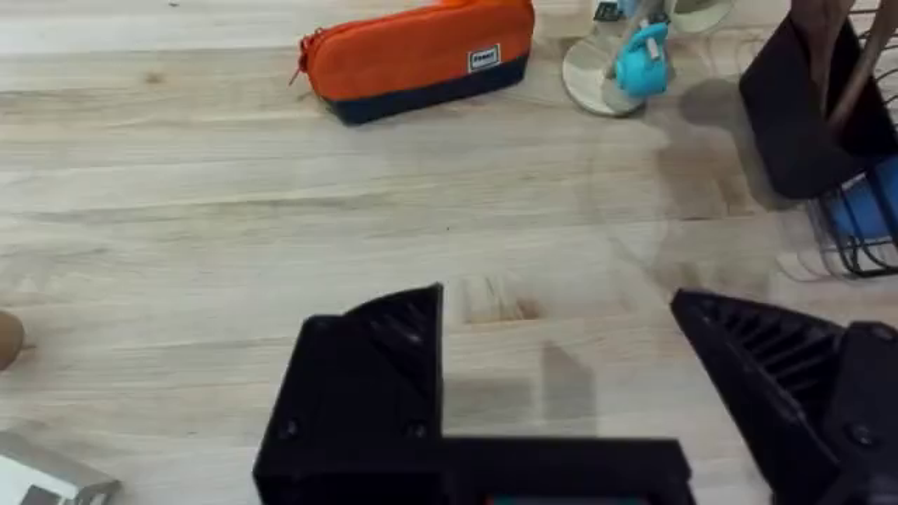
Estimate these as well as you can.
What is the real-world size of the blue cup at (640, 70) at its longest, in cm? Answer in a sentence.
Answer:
My estimate is 6.3 cm.
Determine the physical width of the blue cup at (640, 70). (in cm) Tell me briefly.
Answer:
Approximately 4.4 cm.
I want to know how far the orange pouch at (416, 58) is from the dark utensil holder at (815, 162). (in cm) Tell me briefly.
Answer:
Looks like 37.2 cm.
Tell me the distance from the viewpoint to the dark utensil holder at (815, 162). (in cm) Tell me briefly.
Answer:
Approximately 44.7 cm.
